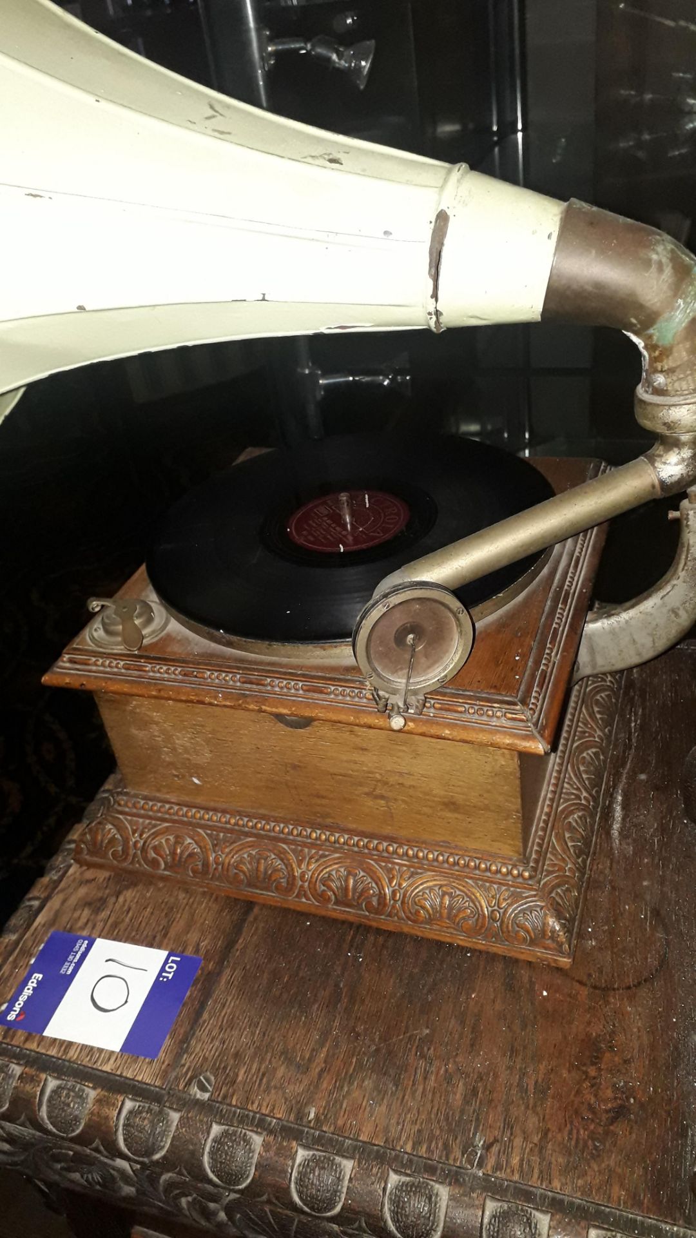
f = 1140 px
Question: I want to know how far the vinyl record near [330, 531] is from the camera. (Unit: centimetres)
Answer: 76.7

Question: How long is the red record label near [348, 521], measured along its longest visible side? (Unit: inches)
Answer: 3.3

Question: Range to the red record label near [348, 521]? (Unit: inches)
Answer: 30.4

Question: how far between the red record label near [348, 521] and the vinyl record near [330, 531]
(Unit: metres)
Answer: 0.015

